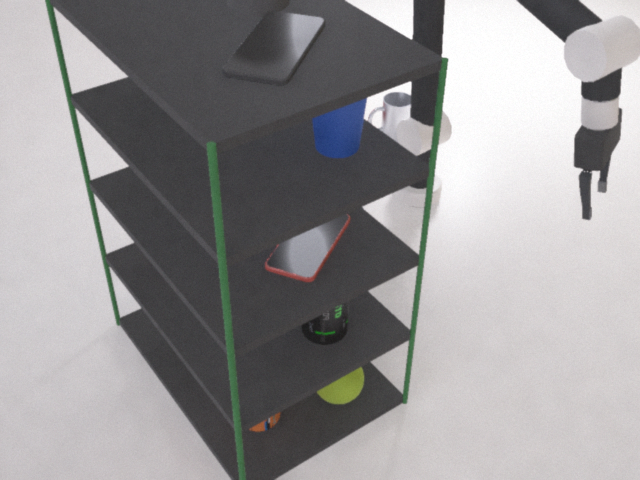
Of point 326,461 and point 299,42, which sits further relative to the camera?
point 326,461

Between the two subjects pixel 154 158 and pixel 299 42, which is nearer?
pixel 299 42

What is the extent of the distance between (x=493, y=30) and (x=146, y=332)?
1.409m

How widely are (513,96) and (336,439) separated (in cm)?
112.1

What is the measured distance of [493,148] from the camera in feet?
6.066

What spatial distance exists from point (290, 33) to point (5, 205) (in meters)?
0.974

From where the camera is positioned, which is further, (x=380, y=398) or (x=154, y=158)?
(x=380, y=398)

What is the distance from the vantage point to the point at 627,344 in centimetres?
139.8

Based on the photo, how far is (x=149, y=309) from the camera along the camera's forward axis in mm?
1228

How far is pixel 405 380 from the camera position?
126.2 cm

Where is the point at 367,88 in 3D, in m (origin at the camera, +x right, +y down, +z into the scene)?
(0.050, -0.160, 0.863)

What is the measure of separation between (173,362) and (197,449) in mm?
170

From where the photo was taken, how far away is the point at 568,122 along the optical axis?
193.5 centimetres

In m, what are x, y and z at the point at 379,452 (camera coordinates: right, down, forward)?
(0.089, 0.319, 1.228)

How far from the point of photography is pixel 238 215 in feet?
3.054

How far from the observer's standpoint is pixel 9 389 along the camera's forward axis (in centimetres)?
131.4

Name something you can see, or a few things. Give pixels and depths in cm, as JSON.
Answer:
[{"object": "mug", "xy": [392, 112], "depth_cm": 181.3}]

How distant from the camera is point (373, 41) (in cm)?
94.1
